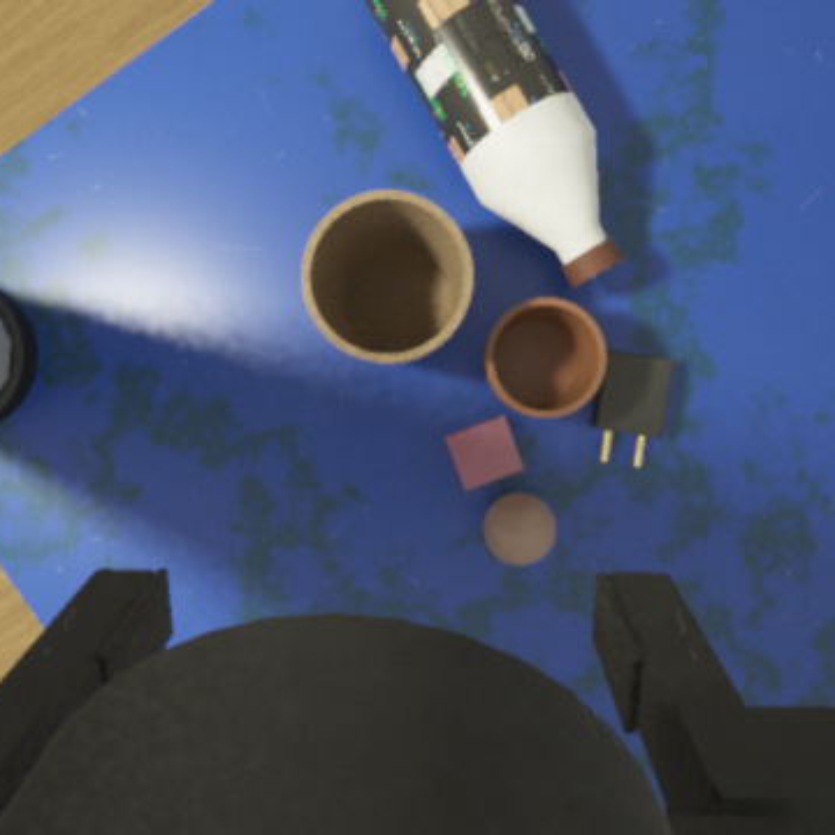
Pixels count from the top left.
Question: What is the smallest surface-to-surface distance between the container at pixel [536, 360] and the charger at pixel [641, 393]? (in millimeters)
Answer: 8mm

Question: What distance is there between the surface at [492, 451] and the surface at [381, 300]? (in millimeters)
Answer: 106mm

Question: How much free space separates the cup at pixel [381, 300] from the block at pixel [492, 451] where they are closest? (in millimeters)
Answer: 47mm

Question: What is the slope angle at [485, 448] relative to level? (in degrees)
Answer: 0 degrees

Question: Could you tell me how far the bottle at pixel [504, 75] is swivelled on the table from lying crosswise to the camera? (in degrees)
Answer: 60 degrees

